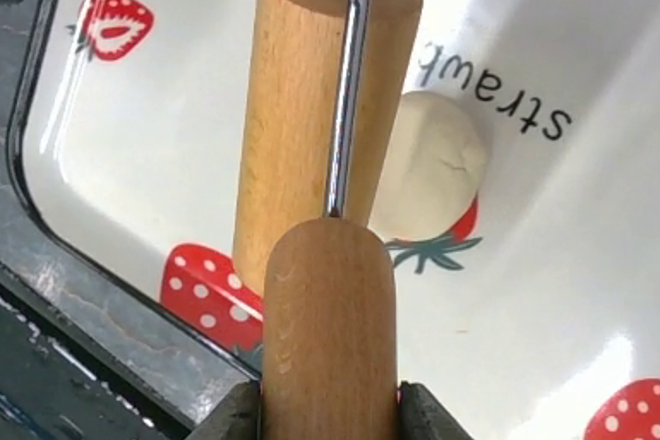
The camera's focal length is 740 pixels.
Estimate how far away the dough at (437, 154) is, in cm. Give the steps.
Actual size ≈ 5.9 cm
Edge pixels: (413, 241), (452, 101)
Apparent size = √((452 - 413)² + (241 - 101)²) = 145 px
Depth = focal length · actual size / apparent size = 740 · 5.9 / 145 = 30.1 cm
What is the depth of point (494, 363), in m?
0.313
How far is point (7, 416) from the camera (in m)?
0.441
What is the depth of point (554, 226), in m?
0.288
